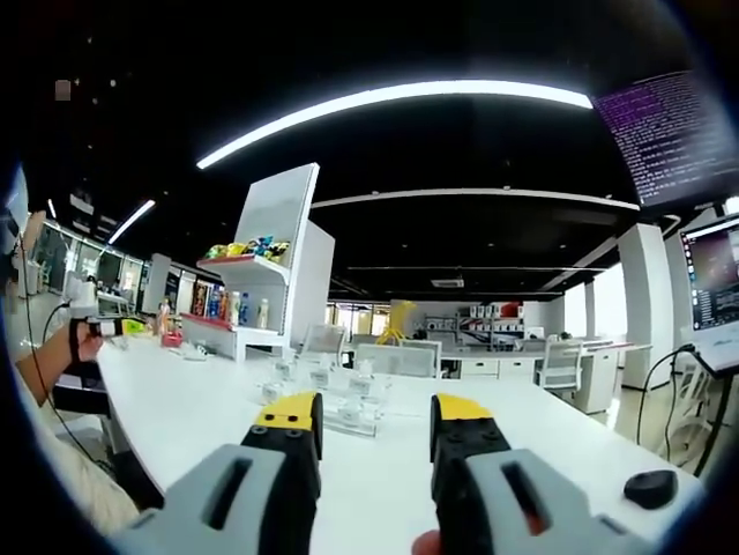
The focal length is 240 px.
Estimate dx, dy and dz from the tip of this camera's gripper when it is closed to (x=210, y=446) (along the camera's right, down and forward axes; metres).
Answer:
(-0.285, 0.219, 0.122)

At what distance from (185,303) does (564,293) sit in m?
10.761

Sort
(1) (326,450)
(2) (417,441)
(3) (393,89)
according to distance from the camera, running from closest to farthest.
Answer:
(1) (326,450)
(2) (417,441)
(3) (393,89)

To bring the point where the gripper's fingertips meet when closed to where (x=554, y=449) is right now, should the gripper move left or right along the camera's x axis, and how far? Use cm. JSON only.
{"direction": "right", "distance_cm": 32.0}

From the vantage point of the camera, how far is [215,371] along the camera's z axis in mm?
696

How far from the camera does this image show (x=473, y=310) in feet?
18.188

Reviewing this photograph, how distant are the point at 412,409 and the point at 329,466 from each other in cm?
39.7

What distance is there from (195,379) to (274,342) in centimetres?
69.3

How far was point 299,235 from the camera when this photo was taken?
4.807 ft

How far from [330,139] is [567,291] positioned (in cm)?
635.5

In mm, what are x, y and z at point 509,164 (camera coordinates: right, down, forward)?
(1518, -1317, 2326)

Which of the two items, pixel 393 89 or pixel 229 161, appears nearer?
pixel 393 89

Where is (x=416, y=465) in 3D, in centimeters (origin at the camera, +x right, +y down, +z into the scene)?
(6.1, 31.2, 31.4)

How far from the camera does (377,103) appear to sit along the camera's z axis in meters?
1.636

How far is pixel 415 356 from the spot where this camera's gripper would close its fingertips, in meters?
1.249

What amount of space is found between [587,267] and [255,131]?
20.781 ft

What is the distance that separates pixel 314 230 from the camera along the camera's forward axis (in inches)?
143.63

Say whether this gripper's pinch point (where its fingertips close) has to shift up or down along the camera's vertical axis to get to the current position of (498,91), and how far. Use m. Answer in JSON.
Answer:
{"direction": "up", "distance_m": 1.373}

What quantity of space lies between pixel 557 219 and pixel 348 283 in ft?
14.790

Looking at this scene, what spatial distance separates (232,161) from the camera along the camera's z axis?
8.632 ft

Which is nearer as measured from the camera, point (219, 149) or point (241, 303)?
point (241, 303)

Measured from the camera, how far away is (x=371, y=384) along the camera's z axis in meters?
0.514

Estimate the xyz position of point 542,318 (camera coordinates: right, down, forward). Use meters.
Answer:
(4.099, 1.025, 5.097)

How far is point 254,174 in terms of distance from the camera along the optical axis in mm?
2928

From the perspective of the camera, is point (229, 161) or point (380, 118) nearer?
point (380, 118)

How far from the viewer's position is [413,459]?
1.102ft

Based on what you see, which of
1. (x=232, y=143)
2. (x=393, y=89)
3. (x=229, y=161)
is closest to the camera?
(x=393, y=89)
